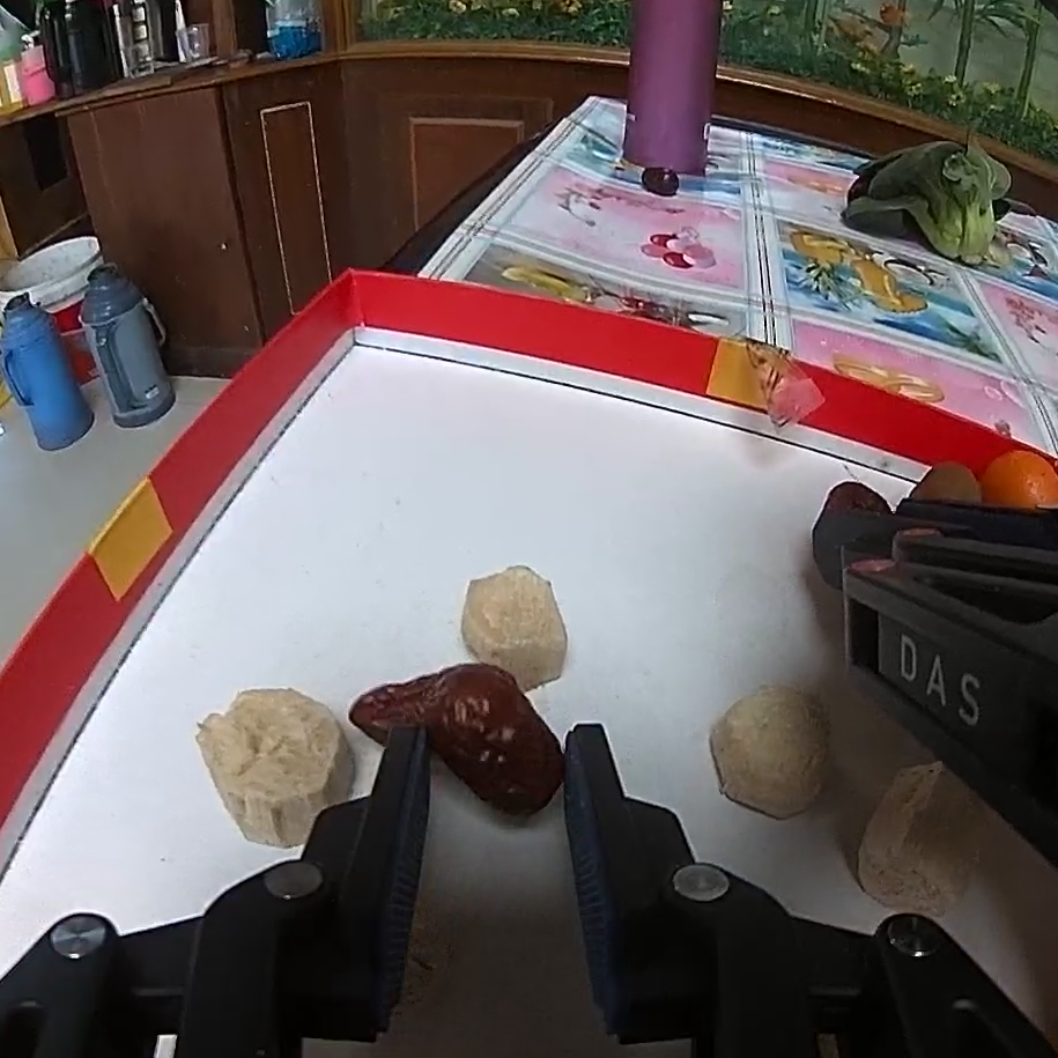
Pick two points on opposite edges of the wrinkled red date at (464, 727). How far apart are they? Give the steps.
Actual size ≈ 2.0 cm
Edges: (445, 763), (499, 667)
Apparent size = √((499 - 445)² + (763 - 667)²) = 110 px
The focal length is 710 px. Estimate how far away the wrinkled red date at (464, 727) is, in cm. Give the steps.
Distance = focal length · actual size / apparent size = 710 · 2.0 / 110 = 12.9 cm
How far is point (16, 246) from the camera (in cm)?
145.3
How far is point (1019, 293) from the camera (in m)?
0.357
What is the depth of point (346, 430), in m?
0.210
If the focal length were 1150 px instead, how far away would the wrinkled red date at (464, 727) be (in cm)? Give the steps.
Distance = focal length · actual size / apparent size = 1150 · 2.0 / 110 = 20.9 cm
